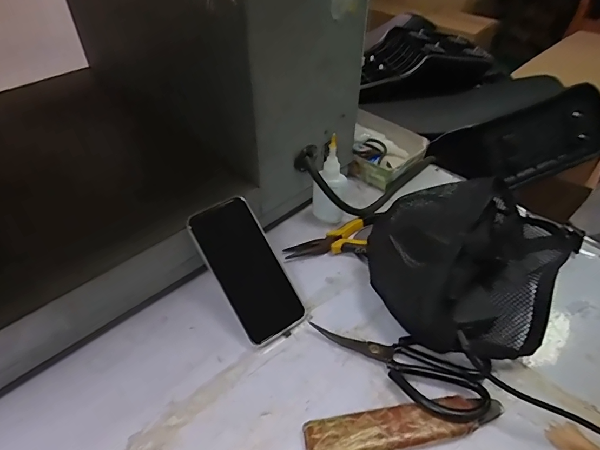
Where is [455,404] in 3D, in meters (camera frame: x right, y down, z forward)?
(0.150, 0.173, 0.403)

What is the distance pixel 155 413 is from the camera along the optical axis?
1.339 ft

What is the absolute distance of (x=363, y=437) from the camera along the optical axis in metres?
0.376

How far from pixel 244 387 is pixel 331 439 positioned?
10.4 centimetres

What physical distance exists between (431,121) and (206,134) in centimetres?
85.0

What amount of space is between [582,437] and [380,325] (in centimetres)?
20.9

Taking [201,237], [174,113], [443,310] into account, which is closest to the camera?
[443,310]

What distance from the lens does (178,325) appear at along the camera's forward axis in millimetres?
482

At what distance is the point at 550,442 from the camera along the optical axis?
0.388m

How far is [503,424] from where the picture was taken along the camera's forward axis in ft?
1.302

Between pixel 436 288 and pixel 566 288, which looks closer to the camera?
pixel 436 288

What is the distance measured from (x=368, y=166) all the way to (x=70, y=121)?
583 mm

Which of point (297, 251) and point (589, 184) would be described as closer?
point (297, 251)

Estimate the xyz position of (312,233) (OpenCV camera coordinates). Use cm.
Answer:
(1.8, 1.2, 58.3)

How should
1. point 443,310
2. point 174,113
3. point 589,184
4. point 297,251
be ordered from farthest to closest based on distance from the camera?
point 589,184 → point 174,113 → point 297,251 → point 443,310

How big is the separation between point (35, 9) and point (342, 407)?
31.42 inches

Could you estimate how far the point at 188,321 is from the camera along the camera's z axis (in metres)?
0.485

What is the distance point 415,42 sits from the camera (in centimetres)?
112.4

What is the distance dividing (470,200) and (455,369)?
0.208m

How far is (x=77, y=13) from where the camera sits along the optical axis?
28.60 inches

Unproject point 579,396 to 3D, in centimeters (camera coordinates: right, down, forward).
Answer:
(27.9, 17.1, 41.7)

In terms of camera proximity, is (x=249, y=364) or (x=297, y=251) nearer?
(x=249, y=364)

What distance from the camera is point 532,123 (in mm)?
840
